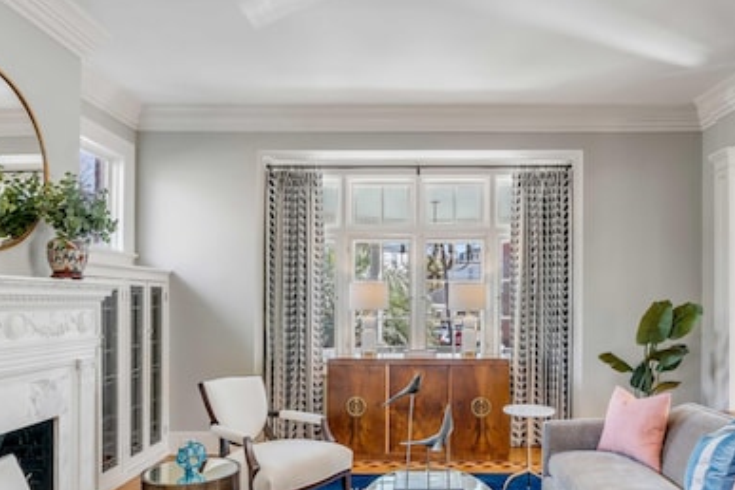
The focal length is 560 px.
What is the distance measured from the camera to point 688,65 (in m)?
3.92

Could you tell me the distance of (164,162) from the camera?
204 inches

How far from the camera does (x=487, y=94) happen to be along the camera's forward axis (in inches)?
181

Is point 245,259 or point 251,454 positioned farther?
point 245,259

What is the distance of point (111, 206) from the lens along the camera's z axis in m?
4.98

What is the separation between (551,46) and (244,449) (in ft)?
10.4

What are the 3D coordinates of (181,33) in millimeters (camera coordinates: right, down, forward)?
(-1126, -1281, 3734)

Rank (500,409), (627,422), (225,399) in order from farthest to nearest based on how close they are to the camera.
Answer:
(500,409) > (225,399) > (627,422)

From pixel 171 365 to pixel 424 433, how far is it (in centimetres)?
230

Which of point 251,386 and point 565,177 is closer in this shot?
point 251,386

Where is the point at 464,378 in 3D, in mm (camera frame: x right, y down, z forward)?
(841, 1159, 4714)

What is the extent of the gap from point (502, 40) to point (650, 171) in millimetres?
2155

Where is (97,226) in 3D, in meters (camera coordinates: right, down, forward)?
(-1.47, -0.08, 3.26)

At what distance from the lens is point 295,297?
206 inches

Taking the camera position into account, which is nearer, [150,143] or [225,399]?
[225,399]

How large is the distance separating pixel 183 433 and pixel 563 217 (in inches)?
153

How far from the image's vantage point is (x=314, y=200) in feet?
17.4

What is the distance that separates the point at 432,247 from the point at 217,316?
6.78ft

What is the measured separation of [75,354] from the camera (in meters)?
3.28

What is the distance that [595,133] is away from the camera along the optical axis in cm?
494

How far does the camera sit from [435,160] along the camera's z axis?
17.5ft

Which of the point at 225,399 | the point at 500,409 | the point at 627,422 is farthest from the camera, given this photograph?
the point at 500,409

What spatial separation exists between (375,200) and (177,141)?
182cm
